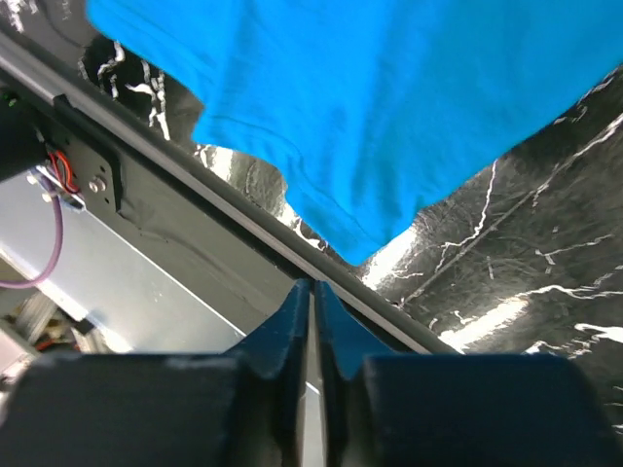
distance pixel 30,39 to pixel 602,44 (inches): 14
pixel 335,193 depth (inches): 8
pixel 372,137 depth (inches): 7
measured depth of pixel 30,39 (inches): 11
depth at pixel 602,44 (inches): 5
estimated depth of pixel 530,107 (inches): 5
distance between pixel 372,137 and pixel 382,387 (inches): 6
